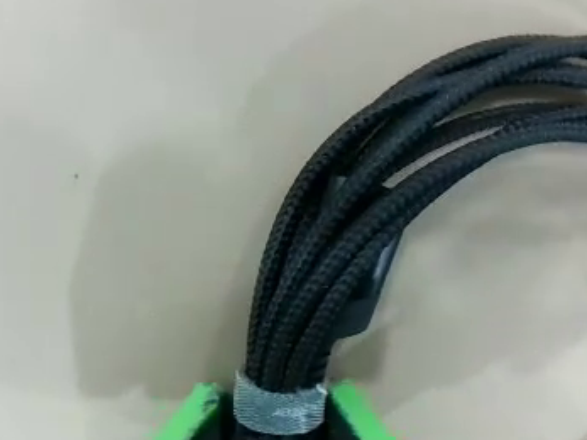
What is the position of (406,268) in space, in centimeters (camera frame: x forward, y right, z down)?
(14.2, 2.7, 1.1)

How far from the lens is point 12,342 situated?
138 millimetres

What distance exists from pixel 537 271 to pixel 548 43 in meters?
0.056

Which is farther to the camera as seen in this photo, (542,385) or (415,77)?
(542,385)

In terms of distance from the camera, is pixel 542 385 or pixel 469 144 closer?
pixel 469 144

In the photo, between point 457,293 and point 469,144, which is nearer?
point 469,144

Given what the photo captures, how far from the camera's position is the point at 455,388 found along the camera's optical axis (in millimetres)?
151

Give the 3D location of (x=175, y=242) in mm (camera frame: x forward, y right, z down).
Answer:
(136, -27, 5)

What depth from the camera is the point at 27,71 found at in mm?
123

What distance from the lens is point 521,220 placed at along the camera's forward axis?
0.142 m

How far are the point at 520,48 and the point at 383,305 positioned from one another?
6.7cm

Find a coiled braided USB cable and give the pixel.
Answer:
(332, 239)

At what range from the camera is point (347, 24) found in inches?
5.01

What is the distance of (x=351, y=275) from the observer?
0.124m

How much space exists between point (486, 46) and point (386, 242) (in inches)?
1.91

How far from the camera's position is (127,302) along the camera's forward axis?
5.44 inches

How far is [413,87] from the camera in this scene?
0.124 metres

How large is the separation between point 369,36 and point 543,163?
0.169 ft
